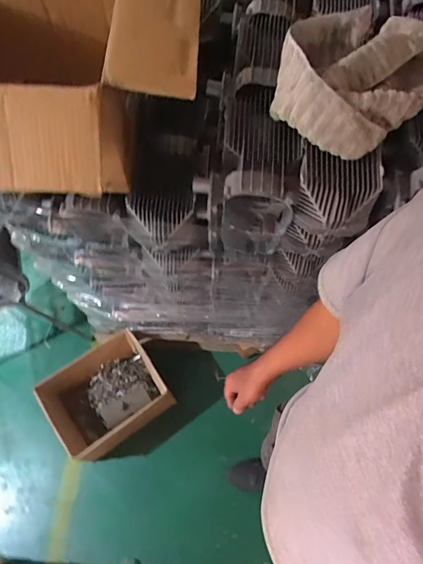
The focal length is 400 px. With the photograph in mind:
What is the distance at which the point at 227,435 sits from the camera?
1405 mm

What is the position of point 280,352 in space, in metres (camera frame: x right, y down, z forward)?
(0.111, 0.114, 0.613)

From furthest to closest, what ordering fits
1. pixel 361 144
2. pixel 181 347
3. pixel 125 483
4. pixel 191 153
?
pixel 181 347
pixel 125 483
pixel 191 153
pixel 361 144

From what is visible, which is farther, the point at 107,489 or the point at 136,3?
the point at 107,489

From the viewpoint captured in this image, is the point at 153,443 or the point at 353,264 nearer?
the point at 353,264

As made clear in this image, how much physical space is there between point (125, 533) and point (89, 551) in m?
0.13

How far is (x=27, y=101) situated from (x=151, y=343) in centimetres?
105.1

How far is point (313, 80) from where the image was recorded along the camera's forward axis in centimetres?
53.7

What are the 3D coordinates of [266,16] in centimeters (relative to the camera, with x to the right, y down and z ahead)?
(10.1, -46.5, 75.9)

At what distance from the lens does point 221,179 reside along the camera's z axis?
62.9 centimetres

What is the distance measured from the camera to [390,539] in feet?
0.65

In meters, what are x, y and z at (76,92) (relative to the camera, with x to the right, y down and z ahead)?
(-0.173, -0.241, 0.562)

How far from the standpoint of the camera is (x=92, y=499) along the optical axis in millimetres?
1350

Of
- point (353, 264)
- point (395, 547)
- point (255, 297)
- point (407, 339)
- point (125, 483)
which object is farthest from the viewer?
point (125, 483)

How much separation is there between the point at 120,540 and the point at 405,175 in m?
1.38

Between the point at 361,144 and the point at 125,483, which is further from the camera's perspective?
the point at 125,483

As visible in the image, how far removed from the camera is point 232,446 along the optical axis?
138.6 centimetres

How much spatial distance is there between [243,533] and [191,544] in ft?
0.59

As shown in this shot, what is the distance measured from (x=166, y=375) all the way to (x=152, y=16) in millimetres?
1178

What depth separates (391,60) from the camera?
62.8 centimetres

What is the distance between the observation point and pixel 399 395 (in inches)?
8.77

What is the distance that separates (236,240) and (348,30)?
36.5 cm

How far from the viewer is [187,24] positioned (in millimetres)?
627
